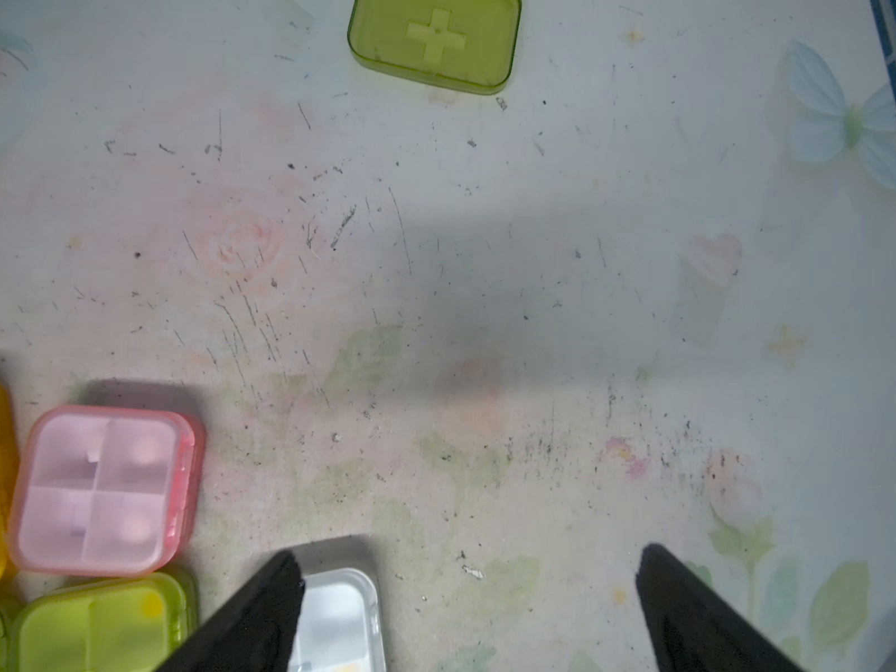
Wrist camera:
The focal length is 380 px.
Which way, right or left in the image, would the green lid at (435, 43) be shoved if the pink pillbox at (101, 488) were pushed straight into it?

Right.

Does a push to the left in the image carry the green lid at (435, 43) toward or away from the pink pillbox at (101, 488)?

Toward.

